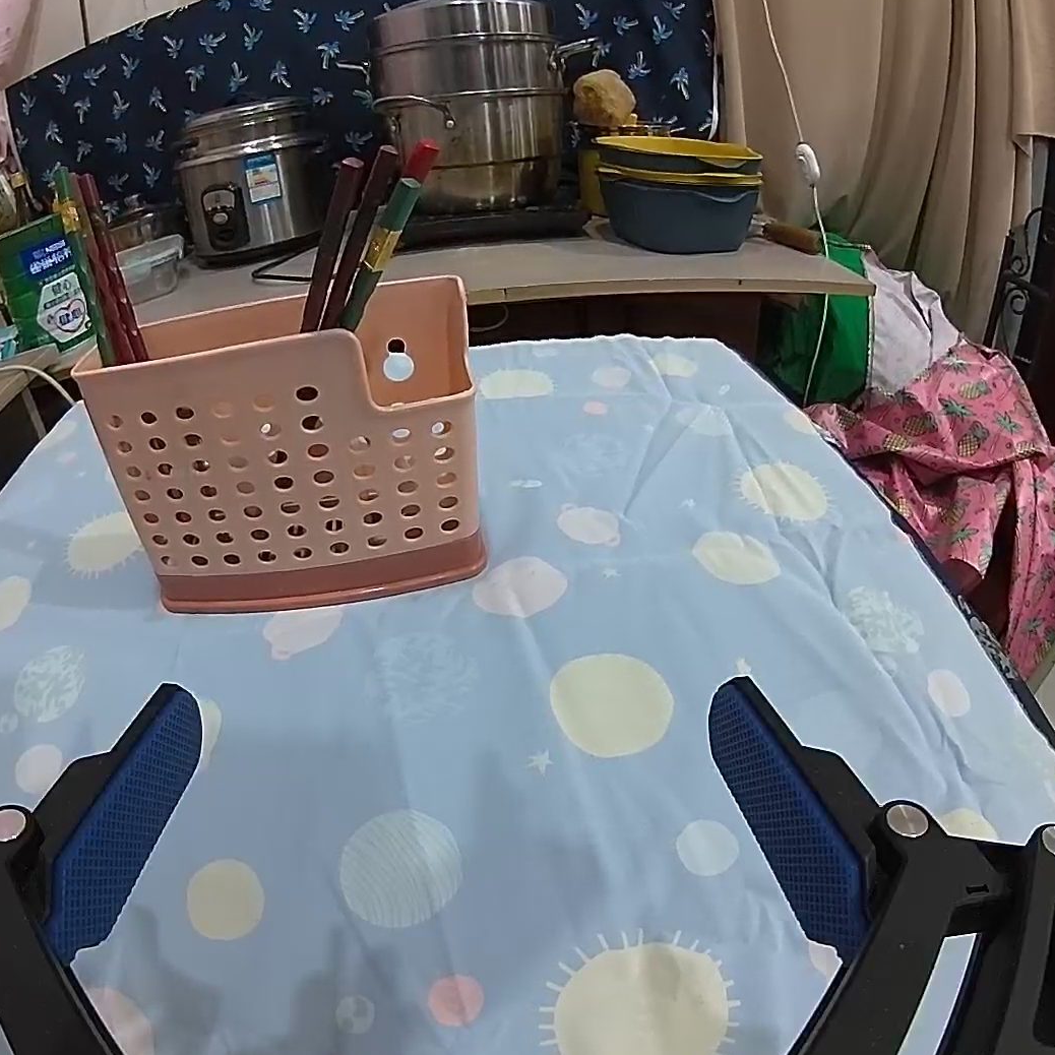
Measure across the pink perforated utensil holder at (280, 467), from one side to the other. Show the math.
Real span ≈ 15.9 cm
Edges: (264, 302), (309, 605)
Span in the image = √((309 − 264)² + (605 − 302)²) = 306 px
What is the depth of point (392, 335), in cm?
31.3
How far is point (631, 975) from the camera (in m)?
0.166
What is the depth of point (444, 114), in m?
0.713
